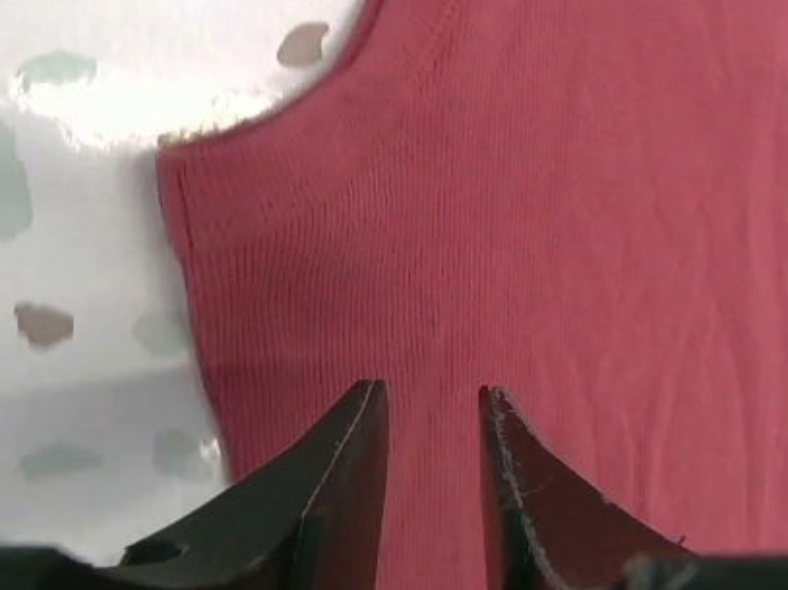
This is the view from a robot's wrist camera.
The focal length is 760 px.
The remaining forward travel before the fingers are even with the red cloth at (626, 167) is 9.5 centimetres.
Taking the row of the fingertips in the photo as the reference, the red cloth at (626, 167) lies above it.
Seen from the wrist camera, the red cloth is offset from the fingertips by 5.5 centimetres right.
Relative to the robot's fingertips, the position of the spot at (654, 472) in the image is lower.
